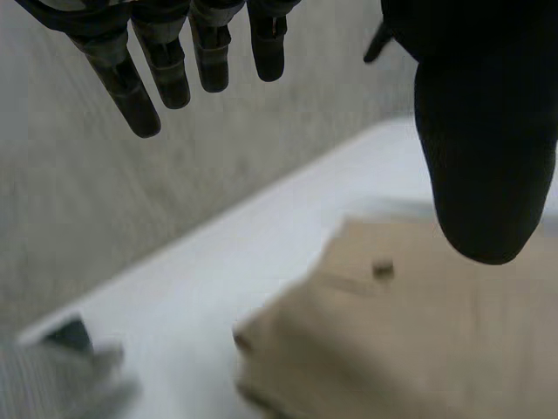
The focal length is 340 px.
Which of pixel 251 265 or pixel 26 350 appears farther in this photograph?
pixel 251 265

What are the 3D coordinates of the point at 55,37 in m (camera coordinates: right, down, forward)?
(-0.352, -0.273, 0.531)

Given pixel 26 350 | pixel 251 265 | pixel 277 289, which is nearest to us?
pixel 26 350

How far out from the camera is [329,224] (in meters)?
0.49

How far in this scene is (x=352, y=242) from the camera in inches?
13.22

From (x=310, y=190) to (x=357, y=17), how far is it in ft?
1.66

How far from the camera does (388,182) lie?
0.55 metres

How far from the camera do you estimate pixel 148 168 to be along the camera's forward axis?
63.4 centimetres

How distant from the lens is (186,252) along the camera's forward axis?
0.61 m

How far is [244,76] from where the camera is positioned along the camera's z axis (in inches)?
27.90

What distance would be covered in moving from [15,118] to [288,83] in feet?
1.68

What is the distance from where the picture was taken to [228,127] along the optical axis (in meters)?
0.71

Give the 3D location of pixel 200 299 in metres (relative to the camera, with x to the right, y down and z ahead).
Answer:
(-0.102, 0.112, 0.438)

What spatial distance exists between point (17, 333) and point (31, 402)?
0.39m

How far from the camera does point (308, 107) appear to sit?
0.81 metres

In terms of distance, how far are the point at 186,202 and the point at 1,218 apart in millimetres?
292

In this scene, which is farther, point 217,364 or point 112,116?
point 112,116
